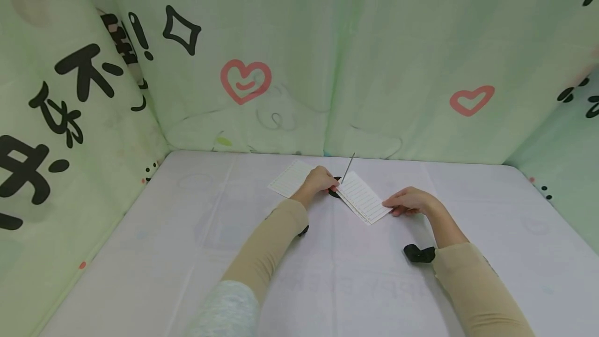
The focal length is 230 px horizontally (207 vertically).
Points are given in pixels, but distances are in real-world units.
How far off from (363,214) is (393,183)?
0.430 feet

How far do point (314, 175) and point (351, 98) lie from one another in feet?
0.71

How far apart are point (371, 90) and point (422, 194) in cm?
27.0

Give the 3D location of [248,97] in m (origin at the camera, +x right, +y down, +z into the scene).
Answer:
(-0.106, -0.190, 0.557)

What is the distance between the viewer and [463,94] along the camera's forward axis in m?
0.51

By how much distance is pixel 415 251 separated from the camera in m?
0.43

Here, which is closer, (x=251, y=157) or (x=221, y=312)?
(x=221, y=312)

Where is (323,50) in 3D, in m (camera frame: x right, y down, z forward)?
(0.065, -0.263, 0.461)

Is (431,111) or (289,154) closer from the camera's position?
(431,111)

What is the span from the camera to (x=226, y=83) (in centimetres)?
50.1

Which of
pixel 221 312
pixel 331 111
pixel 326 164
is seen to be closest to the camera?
pixel 221 312

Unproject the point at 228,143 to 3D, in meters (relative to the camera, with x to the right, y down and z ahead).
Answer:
(-0.180, -0.077, 0.651)

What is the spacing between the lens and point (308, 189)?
18.04 inches

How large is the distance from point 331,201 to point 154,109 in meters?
0.50

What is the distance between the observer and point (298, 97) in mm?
549

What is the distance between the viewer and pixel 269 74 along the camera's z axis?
20.69 inches

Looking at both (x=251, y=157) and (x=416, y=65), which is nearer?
(x=416, y=65)

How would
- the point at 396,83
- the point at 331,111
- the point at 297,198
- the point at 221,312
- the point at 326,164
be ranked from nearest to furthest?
the point at 221,312, the point at 297,198, the point at 396,83, the point at 331,111, the point at 326,164

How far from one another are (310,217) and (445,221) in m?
0.26

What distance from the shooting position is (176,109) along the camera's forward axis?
1.825 feet

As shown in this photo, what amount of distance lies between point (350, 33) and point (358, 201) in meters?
0.39

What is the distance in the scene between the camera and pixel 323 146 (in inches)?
25.16

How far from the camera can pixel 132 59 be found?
508 mm
